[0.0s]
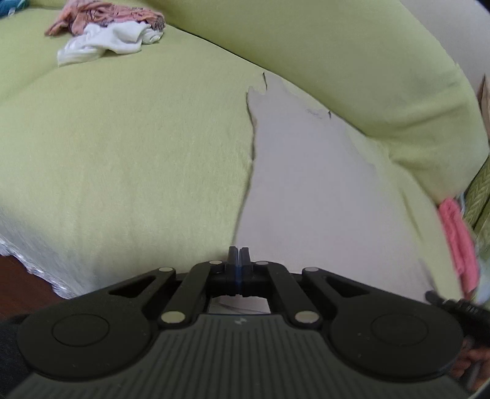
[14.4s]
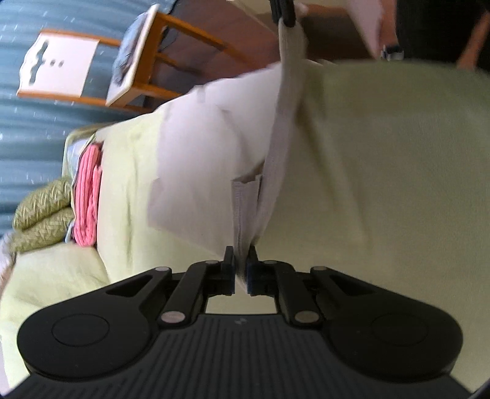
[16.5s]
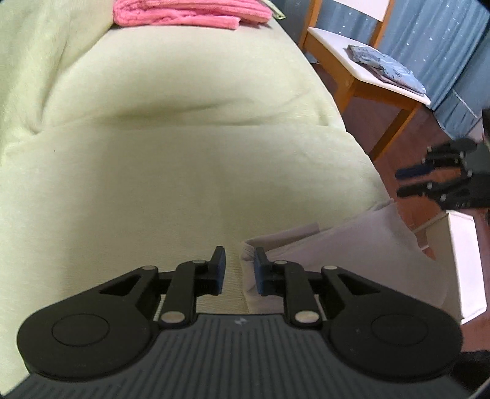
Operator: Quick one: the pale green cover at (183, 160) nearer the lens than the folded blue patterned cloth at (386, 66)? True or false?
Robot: True
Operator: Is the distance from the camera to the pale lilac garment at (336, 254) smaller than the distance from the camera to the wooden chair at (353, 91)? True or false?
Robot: True
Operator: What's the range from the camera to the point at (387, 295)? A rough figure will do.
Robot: Around 6cm
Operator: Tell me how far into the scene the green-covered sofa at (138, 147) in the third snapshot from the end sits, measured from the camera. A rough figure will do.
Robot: Around 21cm
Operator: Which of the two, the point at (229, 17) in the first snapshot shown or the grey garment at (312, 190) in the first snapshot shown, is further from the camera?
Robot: The point at (229, 17) in the first snapshot shown
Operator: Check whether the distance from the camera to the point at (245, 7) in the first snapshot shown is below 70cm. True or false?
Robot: True
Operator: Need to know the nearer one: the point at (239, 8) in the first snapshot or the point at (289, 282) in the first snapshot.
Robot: The point at (289, 282) in the first snapshot
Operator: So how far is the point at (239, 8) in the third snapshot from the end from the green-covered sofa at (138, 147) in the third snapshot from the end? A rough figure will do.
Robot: Around 48cm
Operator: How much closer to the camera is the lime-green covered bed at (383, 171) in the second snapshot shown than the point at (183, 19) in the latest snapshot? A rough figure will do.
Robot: 28cm
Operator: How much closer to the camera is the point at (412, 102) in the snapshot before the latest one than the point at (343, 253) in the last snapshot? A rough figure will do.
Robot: 9cm
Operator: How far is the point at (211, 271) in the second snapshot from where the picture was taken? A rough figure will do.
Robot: Around 10cm
